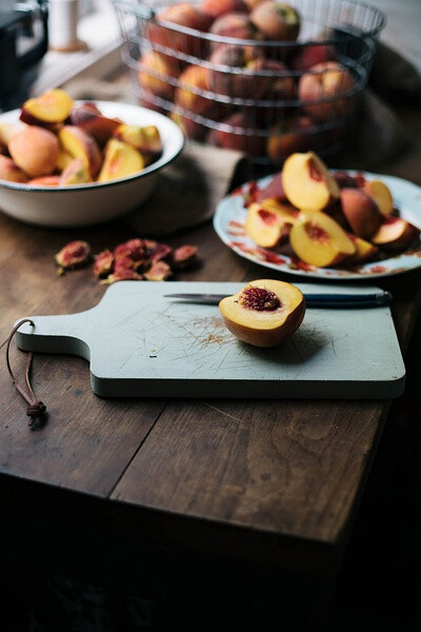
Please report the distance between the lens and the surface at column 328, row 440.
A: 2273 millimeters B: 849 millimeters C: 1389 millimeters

B

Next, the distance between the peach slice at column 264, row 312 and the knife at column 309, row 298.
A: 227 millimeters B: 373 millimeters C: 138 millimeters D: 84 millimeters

D

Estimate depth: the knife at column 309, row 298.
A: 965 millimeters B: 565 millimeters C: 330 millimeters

A

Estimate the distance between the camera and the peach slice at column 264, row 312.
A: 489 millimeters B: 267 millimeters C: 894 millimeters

C

